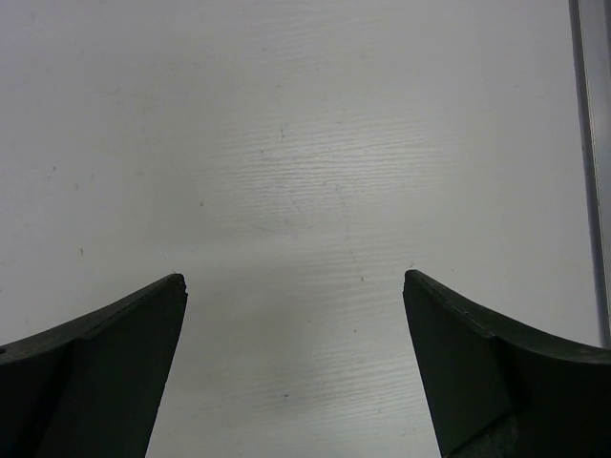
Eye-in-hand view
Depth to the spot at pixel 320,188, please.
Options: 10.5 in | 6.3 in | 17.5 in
10.5 in
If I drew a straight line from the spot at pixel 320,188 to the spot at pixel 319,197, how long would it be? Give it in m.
0.007 m
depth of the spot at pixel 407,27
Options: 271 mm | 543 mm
271 mm
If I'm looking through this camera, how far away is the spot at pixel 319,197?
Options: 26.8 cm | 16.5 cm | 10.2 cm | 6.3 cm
26.8 cm
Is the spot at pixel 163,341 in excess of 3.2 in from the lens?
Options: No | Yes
Yes
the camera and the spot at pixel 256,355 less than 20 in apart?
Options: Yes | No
Yes
